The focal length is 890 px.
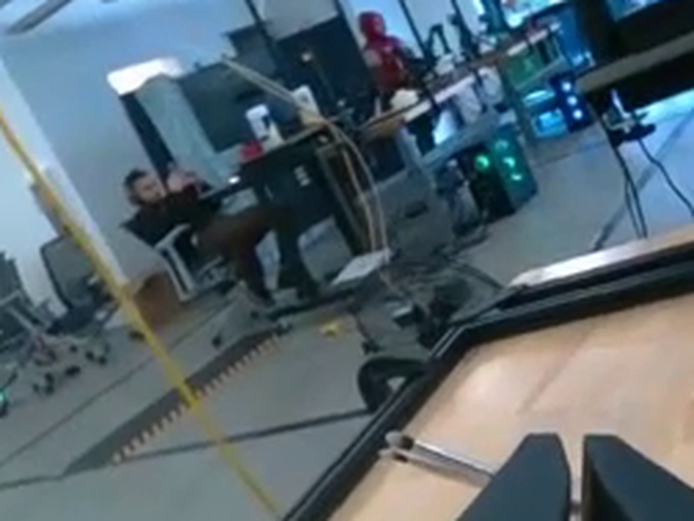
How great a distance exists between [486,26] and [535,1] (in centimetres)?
33.6

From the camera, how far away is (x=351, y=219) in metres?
5.252

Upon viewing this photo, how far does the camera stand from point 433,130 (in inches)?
213.84

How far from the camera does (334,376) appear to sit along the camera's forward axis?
154.48 inches

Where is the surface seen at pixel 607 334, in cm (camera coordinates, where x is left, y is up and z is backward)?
(-21.5, -6.1, -71.3)

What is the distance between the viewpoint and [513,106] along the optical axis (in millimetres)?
5283

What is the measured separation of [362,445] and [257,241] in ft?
14.948

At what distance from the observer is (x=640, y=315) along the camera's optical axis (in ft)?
2.355

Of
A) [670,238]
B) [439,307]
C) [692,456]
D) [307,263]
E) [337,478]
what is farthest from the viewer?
[307,263]

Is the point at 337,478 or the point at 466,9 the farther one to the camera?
the point at 466,9

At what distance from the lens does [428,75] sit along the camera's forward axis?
5.470m

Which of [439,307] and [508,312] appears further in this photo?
[439,307]

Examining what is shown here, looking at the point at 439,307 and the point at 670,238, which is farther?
the point at 439,307

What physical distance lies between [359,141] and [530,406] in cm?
466.7

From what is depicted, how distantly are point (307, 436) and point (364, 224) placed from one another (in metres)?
2.042

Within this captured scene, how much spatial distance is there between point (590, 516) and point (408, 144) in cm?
521.4

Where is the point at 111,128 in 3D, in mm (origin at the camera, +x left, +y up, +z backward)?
(1388, 787, -5690)

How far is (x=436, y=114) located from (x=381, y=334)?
2615 mm

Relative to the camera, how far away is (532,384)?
0.698 metres

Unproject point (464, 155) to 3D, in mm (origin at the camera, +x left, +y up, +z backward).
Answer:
(-695, 608, -5217)

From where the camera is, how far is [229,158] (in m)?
5.178

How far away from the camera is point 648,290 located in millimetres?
735

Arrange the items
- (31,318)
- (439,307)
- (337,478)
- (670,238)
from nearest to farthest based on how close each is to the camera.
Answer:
(337,478)
(670,238)
(439,307)
(31,318)
